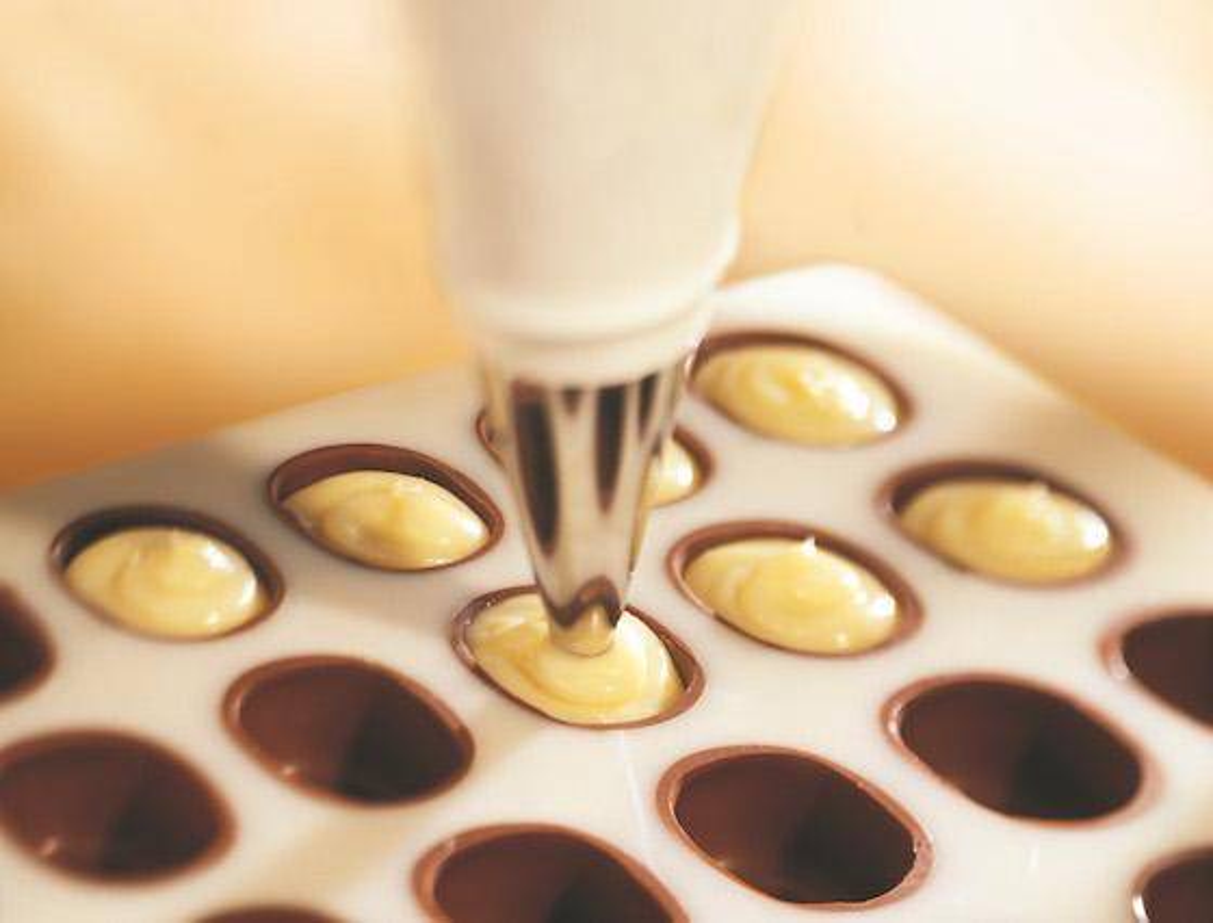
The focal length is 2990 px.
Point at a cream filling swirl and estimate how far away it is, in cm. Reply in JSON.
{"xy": [572, 674], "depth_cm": 37.5}
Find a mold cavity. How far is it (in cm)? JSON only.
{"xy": [793, 826], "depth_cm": 38.2}
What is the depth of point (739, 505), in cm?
42.1
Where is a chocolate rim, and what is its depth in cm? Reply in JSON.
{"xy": [852, 776], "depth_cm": 37.2}
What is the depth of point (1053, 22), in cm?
51.5
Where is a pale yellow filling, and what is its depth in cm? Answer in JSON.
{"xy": [1010, 529], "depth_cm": 41.8}
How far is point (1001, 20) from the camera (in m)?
0.522
